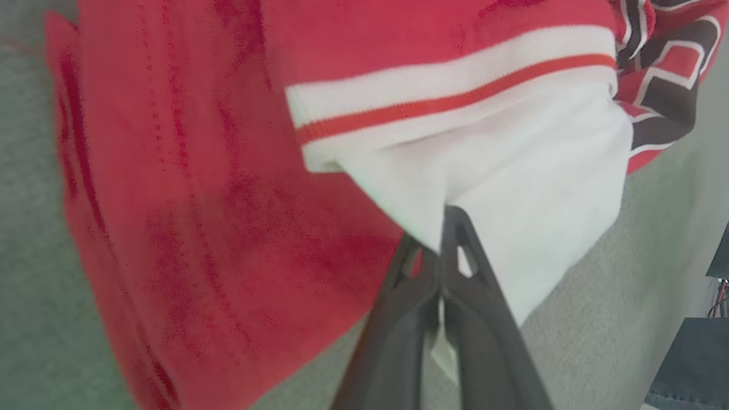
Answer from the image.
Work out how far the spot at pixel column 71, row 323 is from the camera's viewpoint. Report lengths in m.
0.113 meters
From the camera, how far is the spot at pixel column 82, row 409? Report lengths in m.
0.115 meters
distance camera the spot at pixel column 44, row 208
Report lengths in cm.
10.9 centimeters
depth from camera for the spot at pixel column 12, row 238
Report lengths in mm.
107 millimeters
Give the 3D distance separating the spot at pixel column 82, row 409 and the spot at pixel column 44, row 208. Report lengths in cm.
4.6 centimeters
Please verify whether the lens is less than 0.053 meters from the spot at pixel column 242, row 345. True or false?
false
